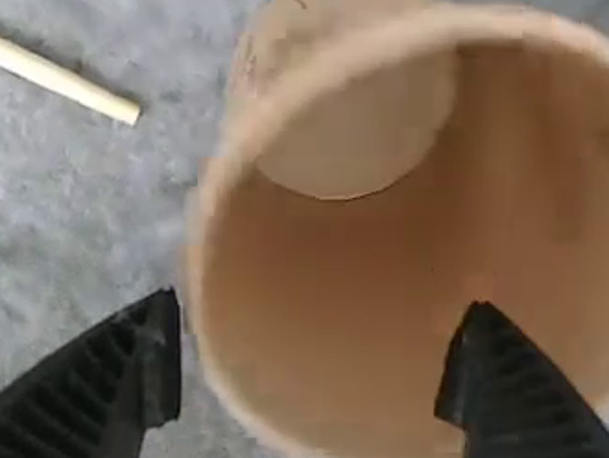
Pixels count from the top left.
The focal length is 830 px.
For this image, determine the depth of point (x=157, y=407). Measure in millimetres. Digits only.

122

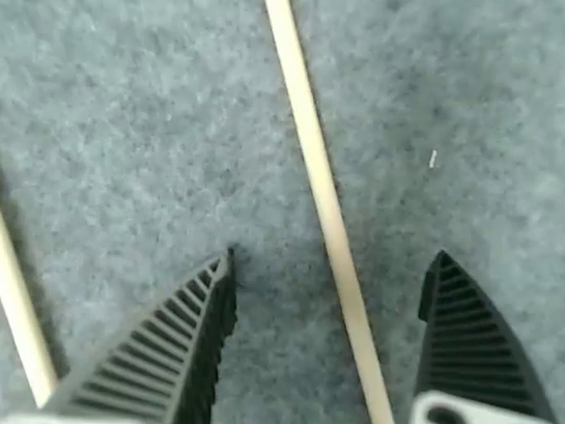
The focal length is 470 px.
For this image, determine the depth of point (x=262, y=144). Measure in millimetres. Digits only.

114

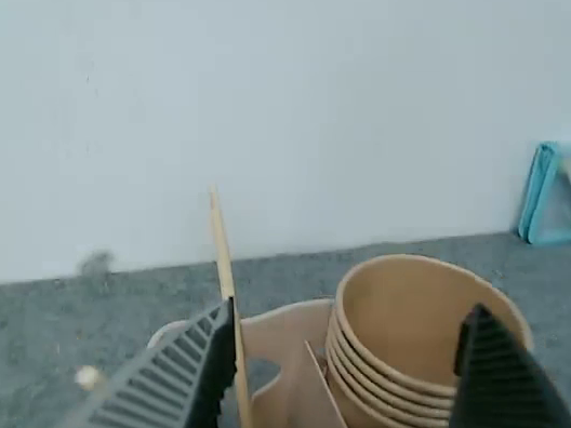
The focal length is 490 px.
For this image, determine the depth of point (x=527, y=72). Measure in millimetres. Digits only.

484

